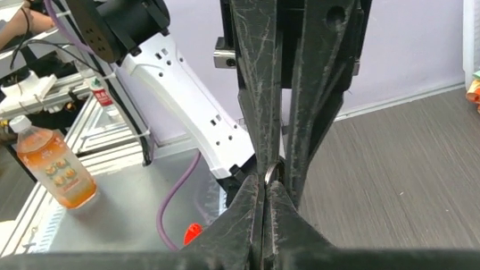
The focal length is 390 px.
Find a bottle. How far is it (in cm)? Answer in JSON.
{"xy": [49, 159], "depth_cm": 70.0}
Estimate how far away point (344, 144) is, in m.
0.707
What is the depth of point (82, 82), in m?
1.237
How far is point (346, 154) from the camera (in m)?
0.686
